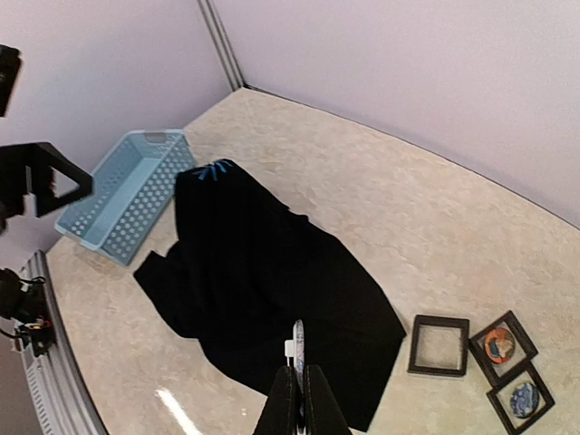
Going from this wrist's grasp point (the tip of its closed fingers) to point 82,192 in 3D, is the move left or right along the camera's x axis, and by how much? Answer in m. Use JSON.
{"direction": "left", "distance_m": 0.164}

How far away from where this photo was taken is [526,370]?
26.4 cm

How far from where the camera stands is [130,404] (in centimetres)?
34.8

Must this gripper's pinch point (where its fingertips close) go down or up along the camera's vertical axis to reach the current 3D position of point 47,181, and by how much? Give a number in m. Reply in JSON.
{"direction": "up", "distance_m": 0.083}

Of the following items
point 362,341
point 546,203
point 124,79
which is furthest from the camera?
point 124,79

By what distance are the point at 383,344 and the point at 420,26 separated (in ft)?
1.446

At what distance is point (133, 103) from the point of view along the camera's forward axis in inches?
26.24

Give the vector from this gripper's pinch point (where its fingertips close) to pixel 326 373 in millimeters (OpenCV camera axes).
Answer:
(39, 129, 236)

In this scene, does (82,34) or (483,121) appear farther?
(82,34)

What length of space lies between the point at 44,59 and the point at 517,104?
871 millimetres

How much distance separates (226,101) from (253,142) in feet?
0.802

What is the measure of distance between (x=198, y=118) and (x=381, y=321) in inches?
26.72

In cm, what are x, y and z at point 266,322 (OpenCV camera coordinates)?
(-3.1, 12.6, 35.9)

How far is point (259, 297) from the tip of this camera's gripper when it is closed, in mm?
270

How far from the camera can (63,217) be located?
0.537 metres

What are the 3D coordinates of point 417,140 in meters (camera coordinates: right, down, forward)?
(0.235, -0.147, 0.537)

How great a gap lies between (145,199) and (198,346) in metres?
0.285

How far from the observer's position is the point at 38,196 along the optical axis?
19.9 centimetres

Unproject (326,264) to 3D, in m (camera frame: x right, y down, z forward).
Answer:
(0.046, 0.062, 0.415)

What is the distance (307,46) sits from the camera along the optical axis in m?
0.567

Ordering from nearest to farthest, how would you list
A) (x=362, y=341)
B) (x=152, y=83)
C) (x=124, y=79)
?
(x=362, y=341), (x=124, y=79), (x=152, y=83)

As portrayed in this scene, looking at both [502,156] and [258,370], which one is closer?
[258,370]

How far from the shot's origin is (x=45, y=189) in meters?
0.200

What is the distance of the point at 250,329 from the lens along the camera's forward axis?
361 millimetres

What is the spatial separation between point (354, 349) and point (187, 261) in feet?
0.740

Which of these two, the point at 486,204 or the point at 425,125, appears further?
the point at 425,125

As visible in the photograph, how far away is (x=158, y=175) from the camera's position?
539 millimetres
